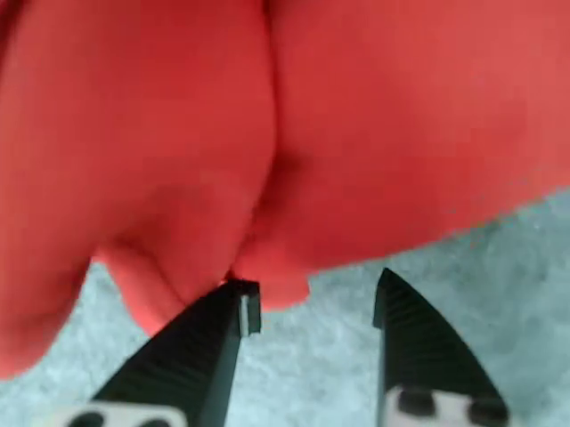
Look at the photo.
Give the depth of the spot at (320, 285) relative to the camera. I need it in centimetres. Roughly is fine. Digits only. 14
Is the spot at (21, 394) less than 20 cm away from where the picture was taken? Yes
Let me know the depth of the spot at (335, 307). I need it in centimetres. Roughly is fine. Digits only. 14
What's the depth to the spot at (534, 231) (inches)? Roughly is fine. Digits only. 5
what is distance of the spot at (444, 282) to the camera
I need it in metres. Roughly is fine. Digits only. 0.14
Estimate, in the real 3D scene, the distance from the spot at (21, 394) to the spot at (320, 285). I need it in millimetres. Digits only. 118
